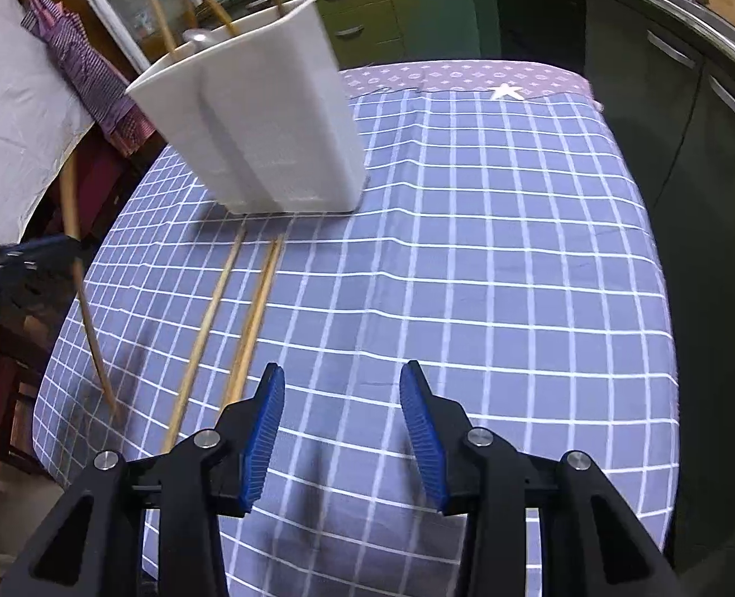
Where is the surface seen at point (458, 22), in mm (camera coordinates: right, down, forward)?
(480, -1324, 1229)

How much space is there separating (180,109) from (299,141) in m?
0.089

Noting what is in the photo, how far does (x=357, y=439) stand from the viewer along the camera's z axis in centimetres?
18.4

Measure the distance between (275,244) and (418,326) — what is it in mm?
133

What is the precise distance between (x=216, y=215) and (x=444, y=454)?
31.0cm

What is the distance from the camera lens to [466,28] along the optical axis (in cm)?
125.4

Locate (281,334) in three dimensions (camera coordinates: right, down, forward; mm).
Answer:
(-58, 25, 228)

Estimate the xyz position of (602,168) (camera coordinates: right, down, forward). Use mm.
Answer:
(203, -107, 228)

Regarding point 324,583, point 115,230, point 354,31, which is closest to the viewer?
point 324,583

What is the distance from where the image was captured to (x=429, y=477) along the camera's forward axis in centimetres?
8.0

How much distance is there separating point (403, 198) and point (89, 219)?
1371mm

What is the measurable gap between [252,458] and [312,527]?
130mm

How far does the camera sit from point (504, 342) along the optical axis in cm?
19.0

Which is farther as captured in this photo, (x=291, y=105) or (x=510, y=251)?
(x=510, y=251)

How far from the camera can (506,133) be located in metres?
0.270

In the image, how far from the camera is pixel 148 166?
1.233m

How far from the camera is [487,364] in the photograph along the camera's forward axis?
0.612 ft

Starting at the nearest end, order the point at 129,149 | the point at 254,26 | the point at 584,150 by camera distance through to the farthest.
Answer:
the point at 254,26 < the point at 584,150 < the point at 129,149

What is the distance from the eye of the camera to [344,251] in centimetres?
24.8

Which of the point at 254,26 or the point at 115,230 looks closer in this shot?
the point at 254,26

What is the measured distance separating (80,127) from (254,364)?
1317mm

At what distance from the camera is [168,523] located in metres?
0.047
